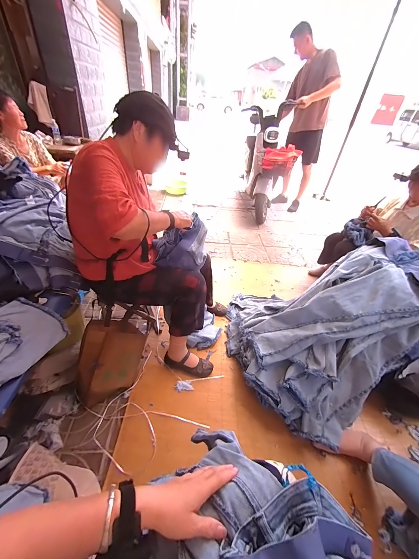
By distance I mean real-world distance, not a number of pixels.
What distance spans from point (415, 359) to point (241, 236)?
4.833 feet

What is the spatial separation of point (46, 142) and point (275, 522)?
2384 mm

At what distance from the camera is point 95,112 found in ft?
6.856

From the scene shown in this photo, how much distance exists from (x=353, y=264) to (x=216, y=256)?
101.3cm

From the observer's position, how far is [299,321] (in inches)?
37.20

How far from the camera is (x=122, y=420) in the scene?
34.04 inches

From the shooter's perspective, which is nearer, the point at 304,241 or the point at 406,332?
the point at 406,332

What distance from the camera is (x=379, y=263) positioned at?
0.928m

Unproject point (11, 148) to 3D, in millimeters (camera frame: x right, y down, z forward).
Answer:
(-1135, -753, 1324)

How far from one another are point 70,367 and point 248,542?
87.8 cm

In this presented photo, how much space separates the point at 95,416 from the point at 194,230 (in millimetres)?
810

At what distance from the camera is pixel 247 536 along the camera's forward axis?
343 millimetres

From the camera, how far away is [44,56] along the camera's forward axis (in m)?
1.625

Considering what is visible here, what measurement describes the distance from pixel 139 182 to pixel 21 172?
0.472 m

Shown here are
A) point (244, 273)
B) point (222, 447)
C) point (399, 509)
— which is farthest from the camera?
point (244, 273)

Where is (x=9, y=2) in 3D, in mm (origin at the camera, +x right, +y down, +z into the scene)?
(-1271, -1757, 1466)

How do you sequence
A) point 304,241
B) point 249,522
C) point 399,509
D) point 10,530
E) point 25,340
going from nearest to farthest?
point 10,530 → point 249,522 → point 25,340 → point 399,509 → point 304,241

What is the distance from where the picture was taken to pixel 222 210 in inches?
97.60

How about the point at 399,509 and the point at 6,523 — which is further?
the point at 399,509

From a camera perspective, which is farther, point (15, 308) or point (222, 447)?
point (15, 308)

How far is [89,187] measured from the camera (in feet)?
2.320

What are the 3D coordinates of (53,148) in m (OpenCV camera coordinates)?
(-1.212, -1.012, 1.788)

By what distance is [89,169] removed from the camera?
679 mm
